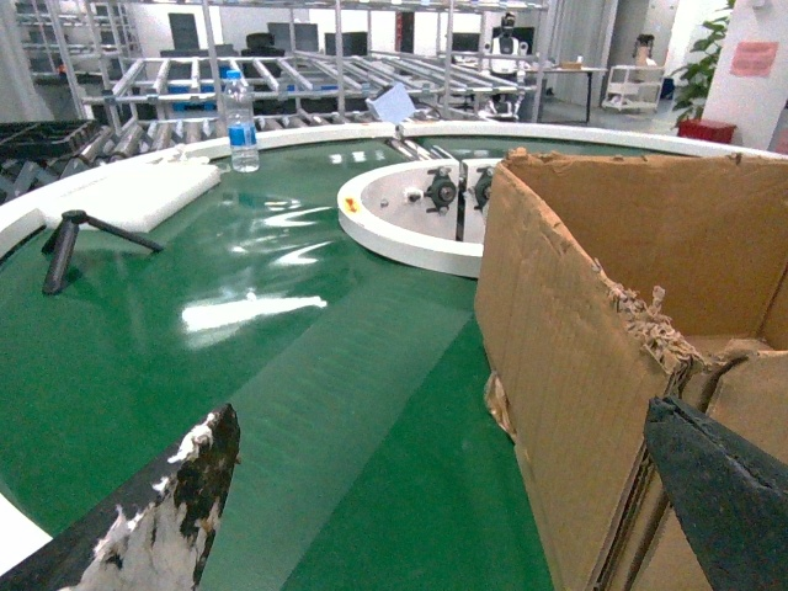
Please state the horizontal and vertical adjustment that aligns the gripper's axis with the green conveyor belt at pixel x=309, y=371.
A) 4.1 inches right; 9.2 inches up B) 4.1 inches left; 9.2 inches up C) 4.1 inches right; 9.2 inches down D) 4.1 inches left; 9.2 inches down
D) 4.1 inches left; 9.2 inches down
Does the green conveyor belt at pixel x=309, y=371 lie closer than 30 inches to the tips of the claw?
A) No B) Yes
B) Yes
